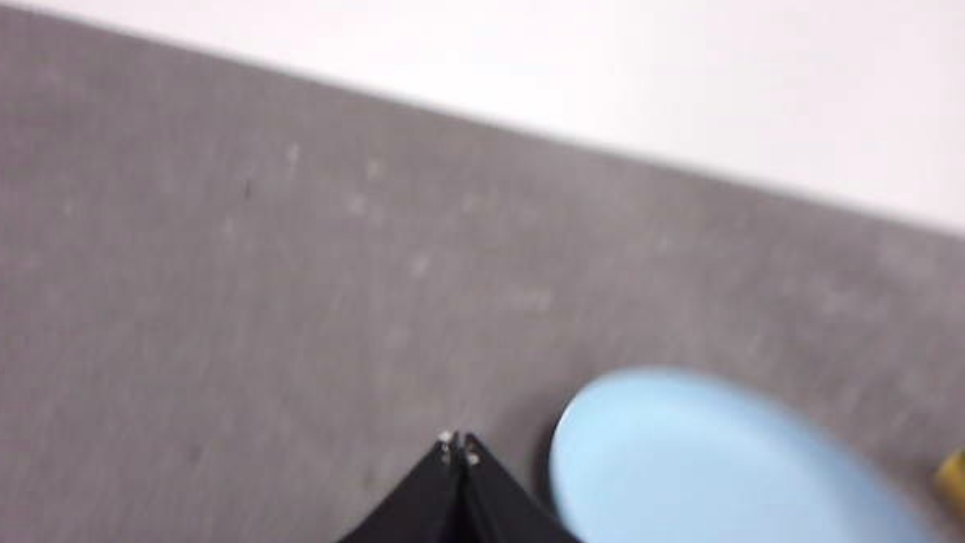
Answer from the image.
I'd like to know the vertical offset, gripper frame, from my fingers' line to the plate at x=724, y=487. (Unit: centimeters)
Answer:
down by 14.7 cm
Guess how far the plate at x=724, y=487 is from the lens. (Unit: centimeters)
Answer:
approx. 38.1 cm
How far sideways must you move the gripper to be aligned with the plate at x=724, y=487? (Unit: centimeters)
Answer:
right by 13.7 cm
